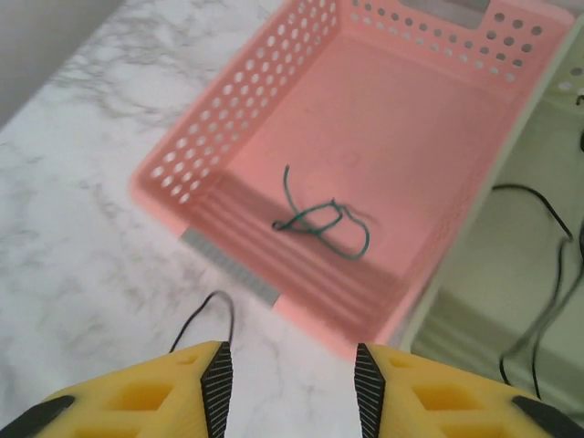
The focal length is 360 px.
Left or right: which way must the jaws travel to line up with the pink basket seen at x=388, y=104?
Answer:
Right
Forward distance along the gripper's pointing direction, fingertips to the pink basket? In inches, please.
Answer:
Approx. 11.6 in
